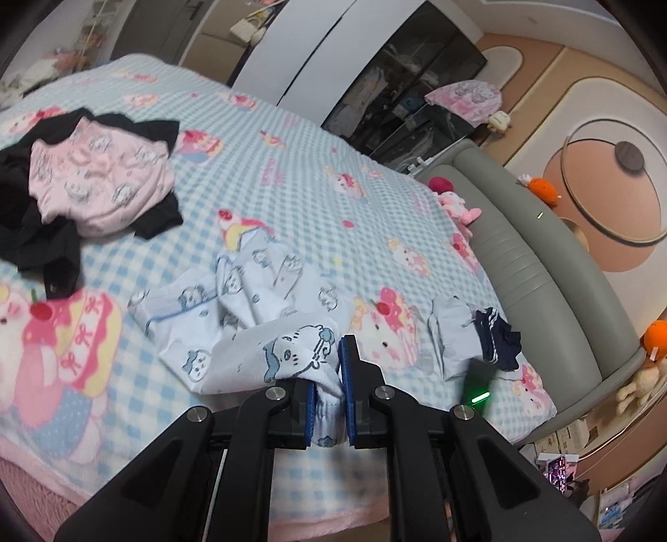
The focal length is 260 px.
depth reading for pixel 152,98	529 mm
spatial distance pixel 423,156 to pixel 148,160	2273 mm
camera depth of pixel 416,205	990 mm
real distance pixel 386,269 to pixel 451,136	1967 mm
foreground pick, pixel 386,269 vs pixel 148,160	pixel 148,160
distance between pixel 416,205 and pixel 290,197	615 mm
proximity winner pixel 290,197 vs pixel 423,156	pixel 290,197
